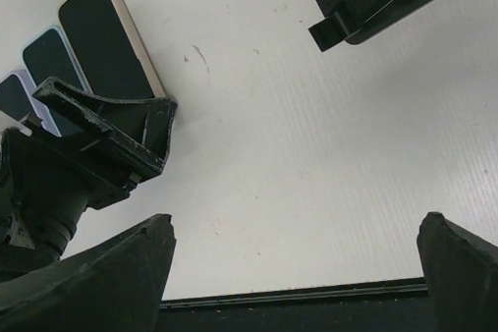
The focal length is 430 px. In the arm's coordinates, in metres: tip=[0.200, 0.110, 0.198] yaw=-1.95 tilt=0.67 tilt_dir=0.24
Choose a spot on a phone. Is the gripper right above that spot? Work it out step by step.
Phone: at (93, 15)
Spot straight below the gripper: (407, 114)
Gap right in the image ≈ -0.288 m
Gap up in the image ≈ 0.069 m
Image right, in the arm's axes = (cos(yaw), sin(yaw)) = (cos(-1.95), sin(-1.95)) = (-0.370, -0.929)
Image up, in the arm's axes = (-sin(yaw), cos(yaw)) = (0.929, -0.370)
Move = gap right · image right + gap up · image up = -0.288 · (-0.370, -0.929) + 0.069 · (0.929, -0.370) = (0.171, 0.242) m
Target = tip + move = (0.200, 0.110) + (0.171, 0.242) = (0.371, 0.352) m
Length of the move = √(0.171² + 0.242²) = 0.296 m
Lined up (within 0.02 m)? 0.296 ≥ 0.02, so no
